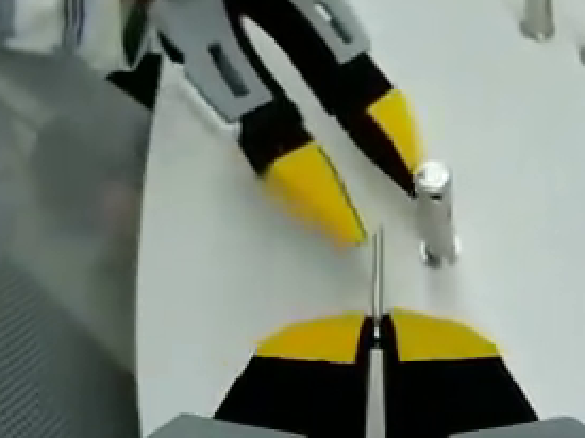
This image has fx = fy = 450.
I want to know how far pixel (162, 175) is from the camera. Roughly is fine.
About 29cm.
Distance of pixel (447, 126) from the lens? Roughly is fine.
About 24cm from the camera.
I'd like the distance from the camera to pixel (5, 224). Roughly is fine.
It's roughly 22cm from the lens.
Work out which of pixel (541, 3) and pixel (298, 7) is closer to the camera.
Pixel (298, 7) is nearer.
How far back from the lens is pixel (196, 203)? Roughly is fine.
I'd say 26cm.
From this vantage point, how far off is pixel (237, 9)? Roughly is fine.
Around 19cm.
